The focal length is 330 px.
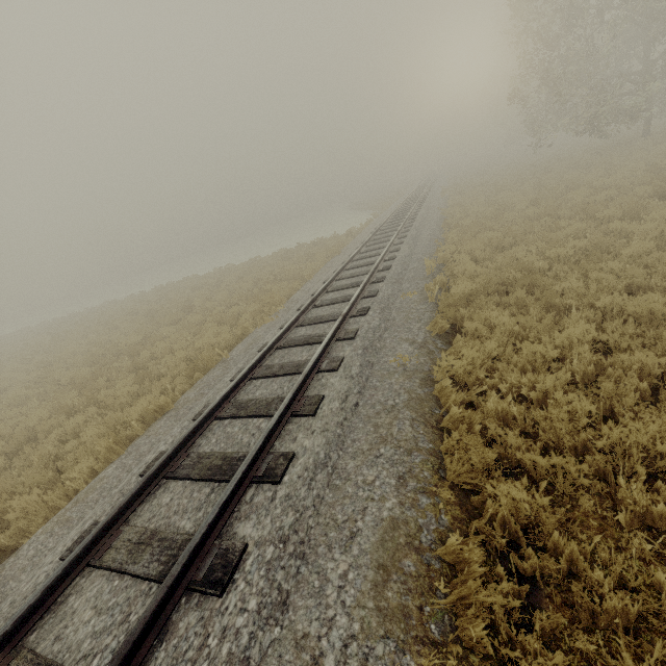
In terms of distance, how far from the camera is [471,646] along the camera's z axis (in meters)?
2.66

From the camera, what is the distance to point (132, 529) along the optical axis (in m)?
4.05

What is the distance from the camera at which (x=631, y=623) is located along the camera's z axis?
2527mm

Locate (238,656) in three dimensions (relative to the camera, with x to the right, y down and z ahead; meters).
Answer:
(-0.75, 2.56, 2.64)

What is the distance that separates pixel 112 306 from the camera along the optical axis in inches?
1062

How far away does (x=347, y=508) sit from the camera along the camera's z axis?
12.0ft

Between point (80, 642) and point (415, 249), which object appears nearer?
point (80, 642)

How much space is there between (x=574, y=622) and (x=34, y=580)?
5583 millimetres

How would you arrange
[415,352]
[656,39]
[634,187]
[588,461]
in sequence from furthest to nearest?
1. [656,39]
2. [634,187]
3. [415,352]
4. [588,461]

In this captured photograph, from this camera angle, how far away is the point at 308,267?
16.1m

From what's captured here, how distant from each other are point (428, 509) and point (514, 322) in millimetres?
4215

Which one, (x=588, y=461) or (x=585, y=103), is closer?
(x=588, y=461)

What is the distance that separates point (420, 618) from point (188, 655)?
1900 mm

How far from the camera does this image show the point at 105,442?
243 inches

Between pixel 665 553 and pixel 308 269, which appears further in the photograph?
pixel 308 269

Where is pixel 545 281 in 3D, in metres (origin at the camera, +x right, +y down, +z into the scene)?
(4.61, -1.12, 7.22)

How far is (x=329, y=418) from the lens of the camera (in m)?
4.95

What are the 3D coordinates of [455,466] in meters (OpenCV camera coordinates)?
(1.39, 1.52, 3.78)

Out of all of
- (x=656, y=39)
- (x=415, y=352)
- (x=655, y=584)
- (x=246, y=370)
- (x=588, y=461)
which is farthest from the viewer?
(x=656, y=39)

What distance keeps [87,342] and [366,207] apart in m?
34.3

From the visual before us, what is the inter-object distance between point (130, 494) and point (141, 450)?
1.85 m

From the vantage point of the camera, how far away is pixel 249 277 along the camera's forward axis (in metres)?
20.4
